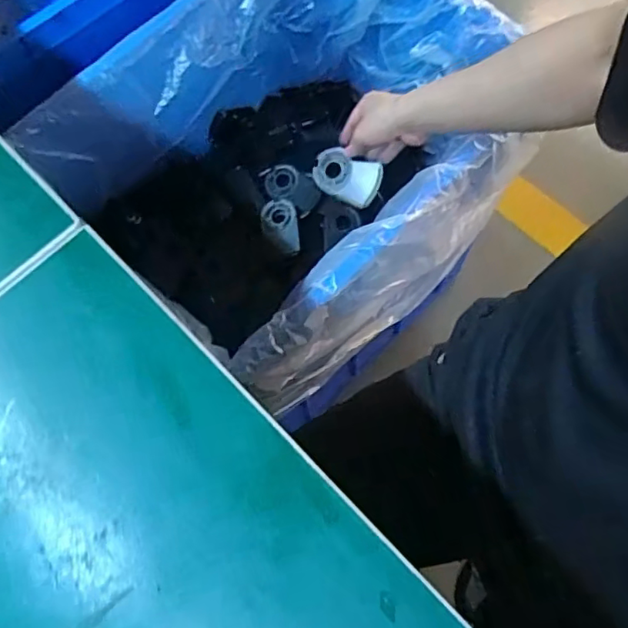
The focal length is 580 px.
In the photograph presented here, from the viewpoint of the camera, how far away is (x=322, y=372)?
27.79 inches

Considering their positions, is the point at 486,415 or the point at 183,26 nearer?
the point at 486,415

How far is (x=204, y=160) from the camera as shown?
0.87m

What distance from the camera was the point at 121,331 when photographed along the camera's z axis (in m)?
0.28

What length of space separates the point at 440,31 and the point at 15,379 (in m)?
0.67

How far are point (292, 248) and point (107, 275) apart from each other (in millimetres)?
551

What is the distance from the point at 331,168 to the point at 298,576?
0.59 meters

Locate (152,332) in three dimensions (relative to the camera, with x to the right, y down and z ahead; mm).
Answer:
(-76, 9, 273)

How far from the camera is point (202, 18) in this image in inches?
29.25

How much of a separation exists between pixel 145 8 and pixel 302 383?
57.1 cm

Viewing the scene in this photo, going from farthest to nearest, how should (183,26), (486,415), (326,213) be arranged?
(326,213)
(183,26)
(486,415)

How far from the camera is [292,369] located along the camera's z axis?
24.72 inches

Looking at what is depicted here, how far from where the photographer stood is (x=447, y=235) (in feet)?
2.35

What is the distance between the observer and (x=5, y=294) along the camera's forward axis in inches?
10.99

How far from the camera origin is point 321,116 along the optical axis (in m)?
0.94

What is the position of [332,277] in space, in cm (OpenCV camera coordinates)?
(1.9, -3.7, 59.0)

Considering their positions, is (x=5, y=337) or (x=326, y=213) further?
(x=326, y=213)

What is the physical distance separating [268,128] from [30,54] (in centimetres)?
34.7

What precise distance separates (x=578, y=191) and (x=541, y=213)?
311 mm

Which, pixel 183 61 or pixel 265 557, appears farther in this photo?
pixel 183 61

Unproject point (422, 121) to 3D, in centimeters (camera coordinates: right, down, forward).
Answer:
(11.4, -20.2, 60.6)

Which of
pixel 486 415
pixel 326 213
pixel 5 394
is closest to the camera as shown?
pixel 5 394

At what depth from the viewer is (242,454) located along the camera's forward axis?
0.828 feet
